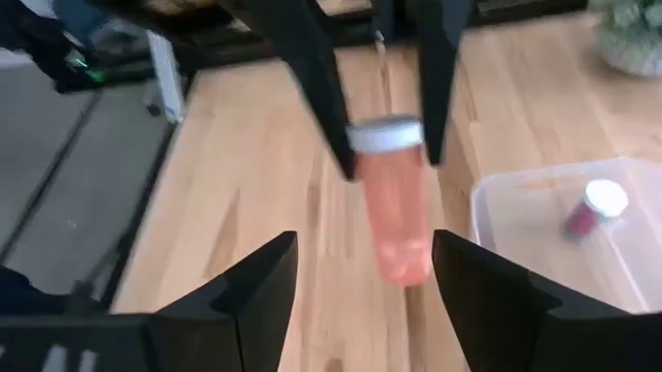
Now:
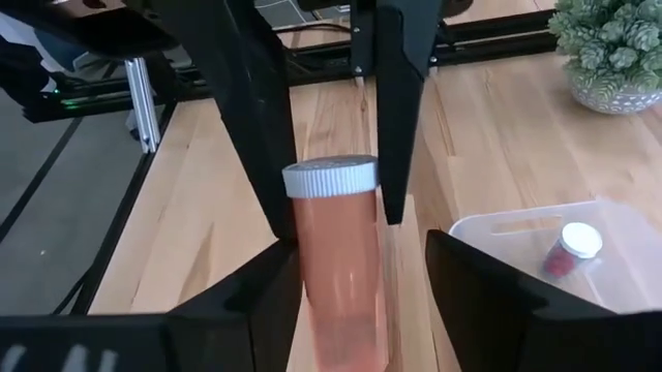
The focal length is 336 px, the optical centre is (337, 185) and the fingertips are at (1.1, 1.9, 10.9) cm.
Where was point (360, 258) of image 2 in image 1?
[409, 194]
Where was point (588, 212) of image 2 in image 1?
[613, 169]
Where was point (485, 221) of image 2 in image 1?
[507, 180]
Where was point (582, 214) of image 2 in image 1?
[607, 171]
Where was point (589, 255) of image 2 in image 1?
[613, 214]
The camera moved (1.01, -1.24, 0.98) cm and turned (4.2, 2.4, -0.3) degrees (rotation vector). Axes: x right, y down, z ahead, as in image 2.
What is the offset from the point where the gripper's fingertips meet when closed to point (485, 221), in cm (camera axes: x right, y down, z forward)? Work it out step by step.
Match in image 1: (507, 180)
Lens distortion: small
Without the rotation = (507, 180) rotated by (-4.2, -2.4, 0.3) degrees = (490, 205)
Disparity in y = 205 - 221 = -16 px
Pixels from centre = 205 - 185 = 20 px
Depth = (focal length · move down - pixels from centre · move ahead) / disparity = (336 · (-1.24) - 20 · 0.98) / (-16) = (-416.64 - 19.6) / (-16) = -436.24 / (-16) = 27.3 cm
Right of the camera = (x - centre x) · depth / focal length = (485 - 337) · 27.3 / 336 = 12.0 cm
Down from the camera = (y - centre y) · depth / focal length = (221 - 185) · 27.3 / 336 = 2.9 cm
Offset = (right, down, depth) - fingertips = (12.0, 2.9, 27.3) - (1.1, 1.9, 10.9) = (10.9, 1.0, 16.4) cm
Between the fingers? no
